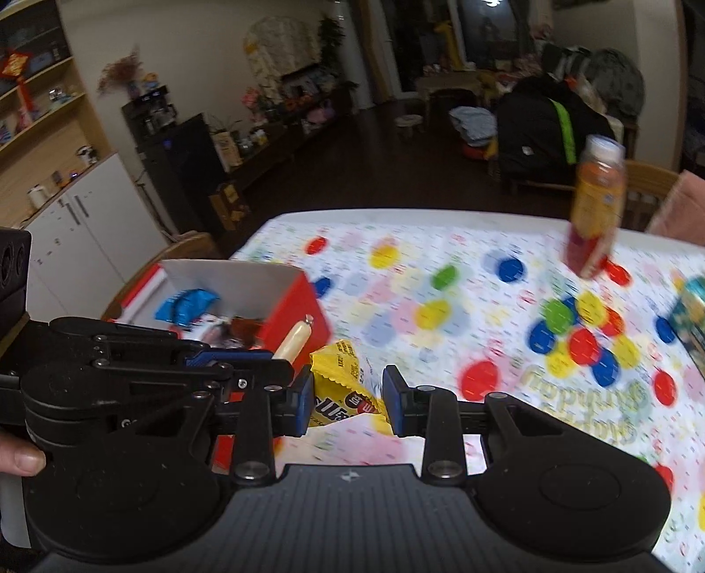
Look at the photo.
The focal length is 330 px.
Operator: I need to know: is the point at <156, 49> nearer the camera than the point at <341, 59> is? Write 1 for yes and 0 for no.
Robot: 1
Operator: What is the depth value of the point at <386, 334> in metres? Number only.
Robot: 0.39
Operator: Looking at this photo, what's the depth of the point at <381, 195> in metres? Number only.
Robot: 2.14
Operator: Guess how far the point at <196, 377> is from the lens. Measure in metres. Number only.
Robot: 0.13
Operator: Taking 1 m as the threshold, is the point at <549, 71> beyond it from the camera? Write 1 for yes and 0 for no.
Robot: 1
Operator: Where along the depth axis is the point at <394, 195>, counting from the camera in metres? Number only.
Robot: 2.11
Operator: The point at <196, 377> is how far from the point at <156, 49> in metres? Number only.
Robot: 2.85
